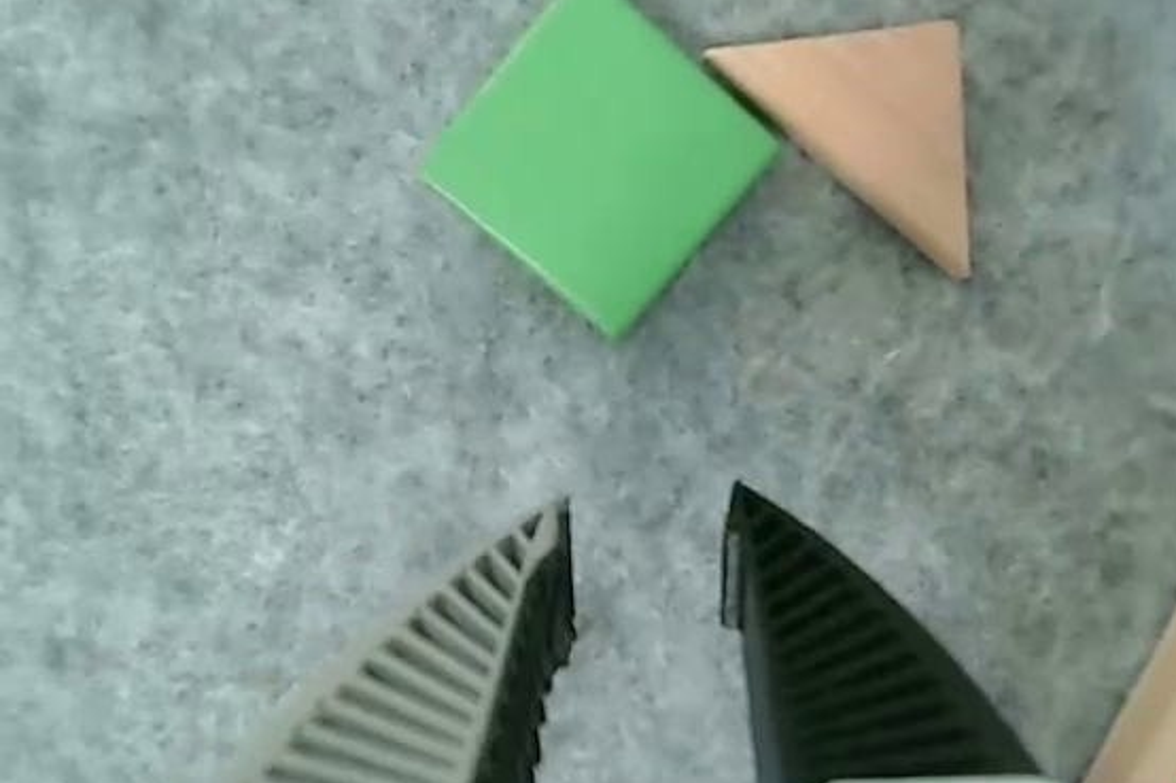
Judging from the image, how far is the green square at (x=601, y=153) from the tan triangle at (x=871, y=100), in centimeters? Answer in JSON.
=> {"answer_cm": 3.7}
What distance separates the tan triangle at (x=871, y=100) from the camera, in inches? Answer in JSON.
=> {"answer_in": 5.1}
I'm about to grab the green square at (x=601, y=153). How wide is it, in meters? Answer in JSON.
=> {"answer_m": 0.034}
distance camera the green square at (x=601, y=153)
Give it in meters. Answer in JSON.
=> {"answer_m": 0.127}
